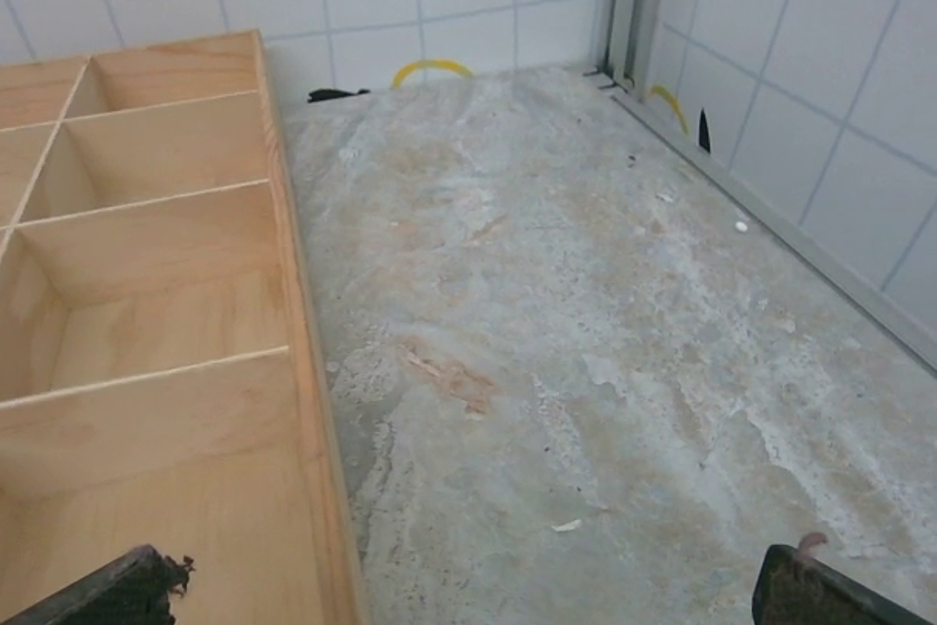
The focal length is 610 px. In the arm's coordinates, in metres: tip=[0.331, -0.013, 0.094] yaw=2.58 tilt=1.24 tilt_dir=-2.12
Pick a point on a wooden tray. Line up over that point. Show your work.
Wooden tray: pixel (139, 391)
Going straight down, the gripper lands: below the image
Error right in the image: about -0.102 m
Error up in the image: about 0.082 m
Image right, in the arm's axes = (cos(yaw), sin(yaw)) = (cos(2.58), sin(2.58)) = (-0.846, 0.533)
Image up, in the arm's axes = (-sin(yaw), cos(yaw)) = (-0.533, -0.846)
Move = error right * image right + error up * image up = -0.102 * (-0.846, 0.533) + 0.082 * (-0.533, -0.846) = (0.043, -0.124) m
Target = tip + move = (0.331, -0.013) + (0.043, -0.124) = (0.374, -0.137) m
Distance to move = sqrt(0.043^2 + (-0.124)^2) = 0.131 m
Lined up to begin with (within 0.02 m)? 0.131 >= 0.02, so no
